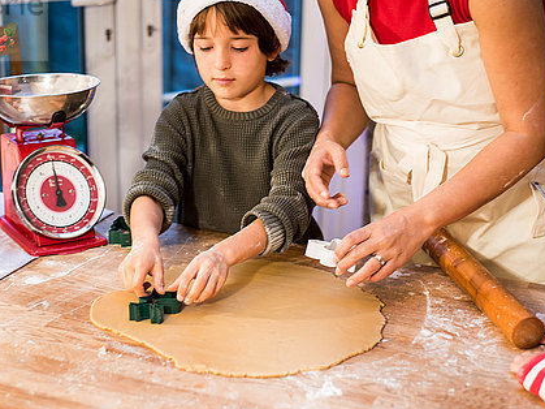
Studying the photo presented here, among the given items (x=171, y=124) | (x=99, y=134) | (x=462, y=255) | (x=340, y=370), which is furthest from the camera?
(x=99, y=134)

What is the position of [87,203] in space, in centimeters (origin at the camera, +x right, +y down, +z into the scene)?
(-39, 0, 166)

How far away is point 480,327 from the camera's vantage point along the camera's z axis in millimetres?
1345

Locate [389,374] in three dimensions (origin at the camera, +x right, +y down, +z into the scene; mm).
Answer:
(175, 254, 1188)

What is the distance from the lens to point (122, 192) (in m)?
3.02

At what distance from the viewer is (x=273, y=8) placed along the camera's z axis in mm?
1698

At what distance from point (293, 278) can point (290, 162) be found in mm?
285

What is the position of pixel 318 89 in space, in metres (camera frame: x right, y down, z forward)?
(0.17, -0.43, 2.99)

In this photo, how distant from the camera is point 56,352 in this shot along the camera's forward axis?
1224 millimetres

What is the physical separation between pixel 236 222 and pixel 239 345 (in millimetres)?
600

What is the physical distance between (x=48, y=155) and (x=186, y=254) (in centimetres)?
35

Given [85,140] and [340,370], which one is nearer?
[340,370]

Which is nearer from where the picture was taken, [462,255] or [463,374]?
[463,374]

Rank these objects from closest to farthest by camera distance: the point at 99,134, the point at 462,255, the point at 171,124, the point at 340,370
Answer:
the point at 340,370 → the point at 462,255 → the point at 171,124 → the point at 99,134

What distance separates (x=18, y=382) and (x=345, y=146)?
35.3 inches

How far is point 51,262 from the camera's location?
158 centimetres

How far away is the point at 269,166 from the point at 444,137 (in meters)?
0.39

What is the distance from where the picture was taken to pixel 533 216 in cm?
167

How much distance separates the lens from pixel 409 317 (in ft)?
4.54

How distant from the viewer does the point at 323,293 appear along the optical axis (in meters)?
1.48

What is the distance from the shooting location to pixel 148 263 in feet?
4.68

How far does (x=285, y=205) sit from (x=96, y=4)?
1.54 m
